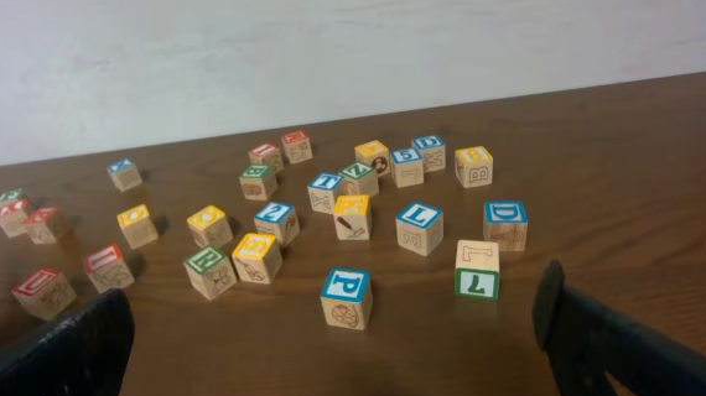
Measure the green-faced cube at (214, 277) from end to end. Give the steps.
True span ≈ 3.9 cm
Edge pixels: (198, 253), (223, 291)
Span in pixels = sqrt((223 - 198)^2 + (291 - 253)^2) = 45 px
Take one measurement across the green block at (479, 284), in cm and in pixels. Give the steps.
True span ≈ 2.9 cm
Edge pixels: (456, 284), (498, 284)
Span in pixels = 498 - 456 = 42 px
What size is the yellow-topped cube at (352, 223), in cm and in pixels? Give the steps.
True span ≈ 4.0 cm
Edge pixels: (352, 196), (352, 239)
Span in pixels = 239 - 196 = 43 px
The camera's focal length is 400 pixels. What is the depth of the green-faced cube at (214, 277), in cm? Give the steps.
Distance = focal length * true span / span in pixels = 400 * 3.9 / 45 = 34.7 cm
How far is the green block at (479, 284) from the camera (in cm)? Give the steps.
Distance = focal length * true span / span in pixels = 400 * 2.9 / 42 = 27.6 cm
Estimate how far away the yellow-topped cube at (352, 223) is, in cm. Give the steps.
Distance = focal length * true span / span in pixels = 400 * 4.0 / 43 = 37.2 cm
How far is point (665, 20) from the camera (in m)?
0.539
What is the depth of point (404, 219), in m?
0.343
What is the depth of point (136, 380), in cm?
28.4
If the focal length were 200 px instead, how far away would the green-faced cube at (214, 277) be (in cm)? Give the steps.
Distance = focal length * true span / span in pixels = 200 * 3.9 / 45 = 17.3 cm
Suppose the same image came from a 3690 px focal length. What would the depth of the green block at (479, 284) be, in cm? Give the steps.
Distance = focal length * true span / span in pixels = 3690 * 2.9 / 42 = 254.8 cm
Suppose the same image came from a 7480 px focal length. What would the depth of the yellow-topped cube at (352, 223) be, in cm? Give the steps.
Distance = focal length * true span / span in pixels = 7480 * 4.0 / 43 = 695.8 cm
